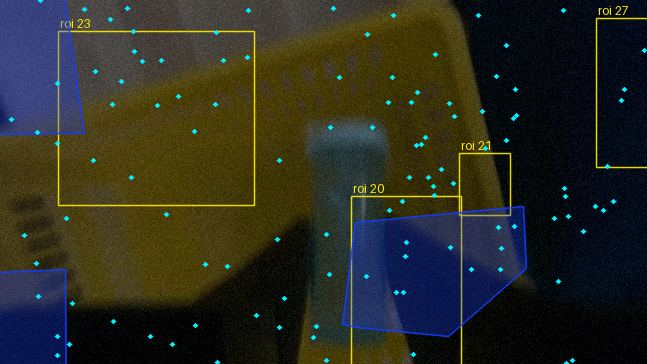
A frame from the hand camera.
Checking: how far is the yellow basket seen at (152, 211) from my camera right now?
6.5 inches
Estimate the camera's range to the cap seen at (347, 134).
3.9 inches
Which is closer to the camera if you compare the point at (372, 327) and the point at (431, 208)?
the point at (372, 327)
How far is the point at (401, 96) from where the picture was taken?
5.3 inches
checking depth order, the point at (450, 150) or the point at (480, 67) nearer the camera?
the point at (450, 150)
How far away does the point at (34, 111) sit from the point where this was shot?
6.8 inches
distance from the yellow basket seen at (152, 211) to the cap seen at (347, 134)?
4.6 inches
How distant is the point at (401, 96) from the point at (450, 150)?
1.6 inches
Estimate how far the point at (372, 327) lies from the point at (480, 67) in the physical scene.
5.0 inches
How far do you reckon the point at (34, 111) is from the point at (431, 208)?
8.2 inches
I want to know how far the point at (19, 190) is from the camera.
4.4 inches
